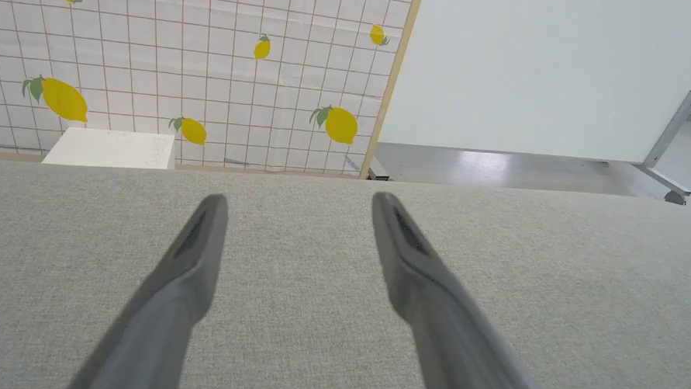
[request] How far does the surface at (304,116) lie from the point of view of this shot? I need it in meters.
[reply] 0.843 meters
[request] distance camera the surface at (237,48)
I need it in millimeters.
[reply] 716 millimeters
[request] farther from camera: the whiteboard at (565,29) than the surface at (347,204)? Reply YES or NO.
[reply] YES
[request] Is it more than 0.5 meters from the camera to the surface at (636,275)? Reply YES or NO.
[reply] NO
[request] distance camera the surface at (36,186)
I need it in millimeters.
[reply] 260 millimeters
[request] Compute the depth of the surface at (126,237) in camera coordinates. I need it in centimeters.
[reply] 23.8 centimeters
